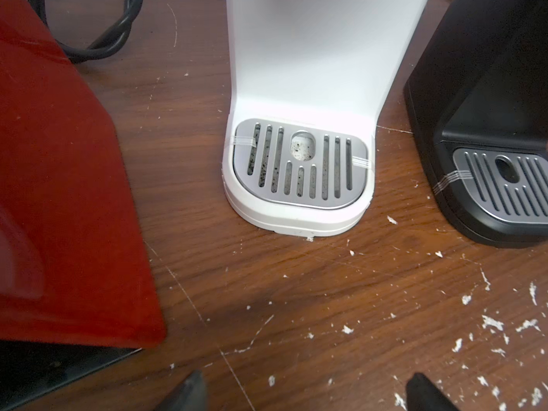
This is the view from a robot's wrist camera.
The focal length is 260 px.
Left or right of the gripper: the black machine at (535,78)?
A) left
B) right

B

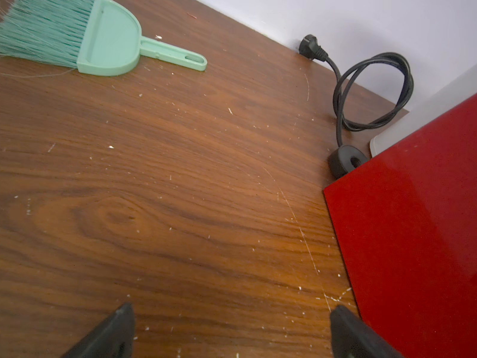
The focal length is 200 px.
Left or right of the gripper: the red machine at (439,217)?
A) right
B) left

A

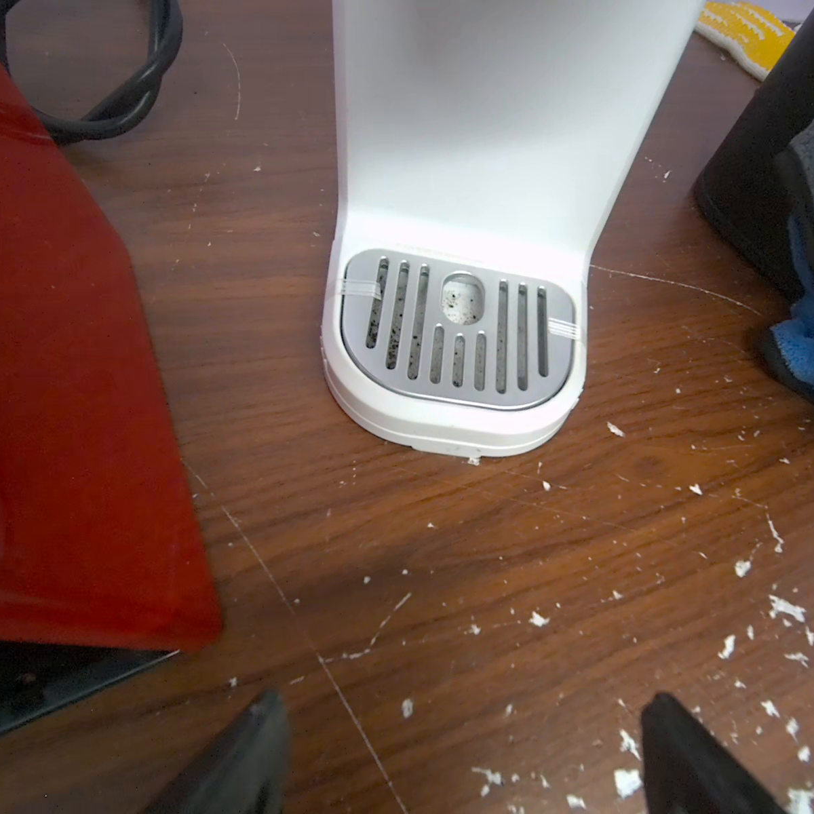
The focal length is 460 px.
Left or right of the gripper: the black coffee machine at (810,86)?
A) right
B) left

A

